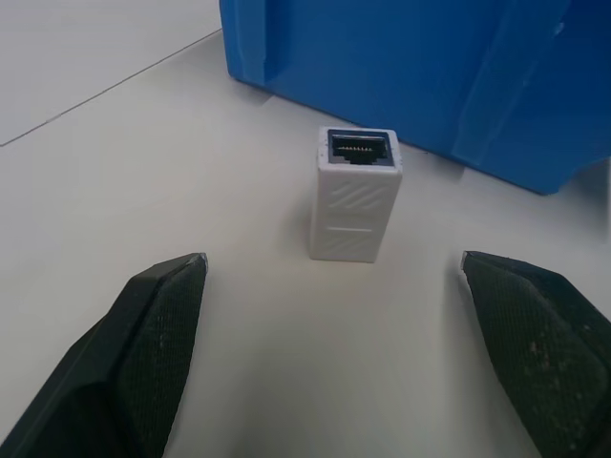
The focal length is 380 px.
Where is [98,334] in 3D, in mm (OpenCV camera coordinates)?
(-35, 17, 62)

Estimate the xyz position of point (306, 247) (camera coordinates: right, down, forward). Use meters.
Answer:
(0.000, 0.005, 0.115)

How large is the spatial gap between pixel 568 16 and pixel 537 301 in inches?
2.98

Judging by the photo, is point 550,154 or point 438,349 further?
point 550,154

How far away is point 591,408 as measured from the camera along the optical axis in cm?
5.7

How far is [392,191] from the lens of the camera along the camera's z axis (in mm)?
92

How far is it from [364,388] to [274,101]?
13.3 cm

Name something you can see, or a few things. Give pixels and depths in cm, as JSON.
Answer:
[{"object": "coupler", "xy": [356, 195], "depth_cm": 9.3}]

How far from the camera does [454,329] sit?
0.10 metres

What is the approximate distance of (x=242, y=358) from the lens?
9.1 centimetres

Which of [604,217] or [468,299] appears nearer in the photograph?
[468,299]

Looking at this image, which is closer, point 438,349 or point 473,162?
point 438,349

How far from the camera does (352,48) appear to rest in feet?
0.44

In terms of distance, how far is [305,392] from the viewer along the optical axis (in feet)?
0.29

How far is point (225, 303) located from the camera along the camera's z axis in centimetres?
10.1

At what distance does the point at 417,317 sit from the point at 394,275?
0.01 meters

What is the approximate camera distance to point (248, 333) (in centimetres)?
9.6
